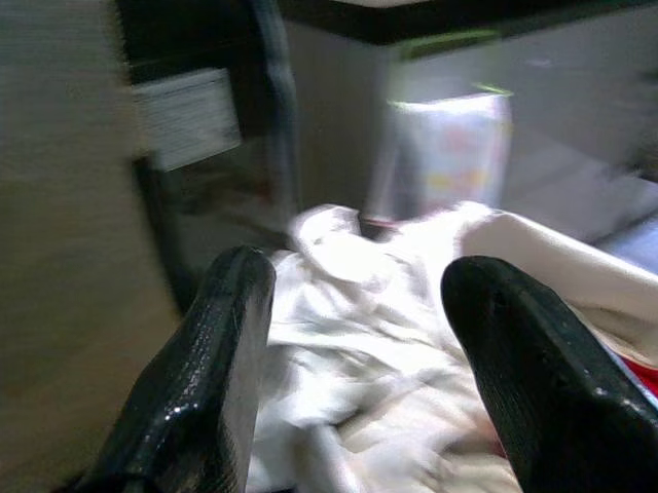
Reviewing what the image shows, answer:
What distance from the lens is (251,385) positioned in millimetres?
76

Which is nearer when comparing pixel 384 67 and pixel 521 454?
pixel 521 454

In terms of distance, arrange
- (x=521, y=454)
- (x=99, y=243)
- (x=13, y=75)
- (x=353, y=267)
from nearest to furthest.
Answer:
(x=521, y=454) < (x=13, y=75) < (x=99, y=243) < (x=353, y=267)

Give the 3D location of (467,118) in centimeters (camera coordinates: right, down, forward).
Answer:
(19.8, -17.3, 58.1)

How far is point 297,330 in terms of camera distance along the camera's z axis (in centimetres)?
32.1

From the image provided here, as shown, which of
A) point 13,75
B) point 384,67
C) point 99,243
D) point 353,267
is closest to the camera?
point 13,75

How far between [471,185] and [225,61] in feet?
1.465

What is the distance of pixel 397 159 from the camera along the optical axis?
59.5cm

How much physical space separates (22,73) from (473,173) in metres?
0.540

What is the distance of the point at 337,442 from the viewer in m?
0.271

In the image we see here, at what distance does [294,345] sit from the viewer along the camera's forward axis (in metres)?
0.315

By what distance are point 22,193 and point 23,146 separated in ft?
0.081

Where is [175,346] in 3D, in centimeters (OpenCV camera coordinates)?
(-2.3, 1.6, 6.3)

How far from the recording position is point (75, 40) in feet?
0.632

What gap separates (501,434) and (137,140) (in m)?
0.226

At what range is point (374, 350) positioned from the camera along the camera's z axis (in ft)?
1.067

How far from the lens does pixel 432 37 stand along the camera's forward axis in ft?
1.846

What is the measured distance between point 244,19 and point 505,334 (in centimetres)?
24.1

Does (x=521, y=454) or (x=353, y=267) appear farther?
(x=353, y=267)

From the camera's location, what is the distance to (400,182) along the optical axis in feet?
1.979

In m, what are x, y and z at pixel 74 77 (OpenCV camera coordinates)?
(-0.123, -0.079, 0.199)

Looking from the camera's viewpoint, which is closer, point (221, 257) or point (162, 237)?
point (221, 257)
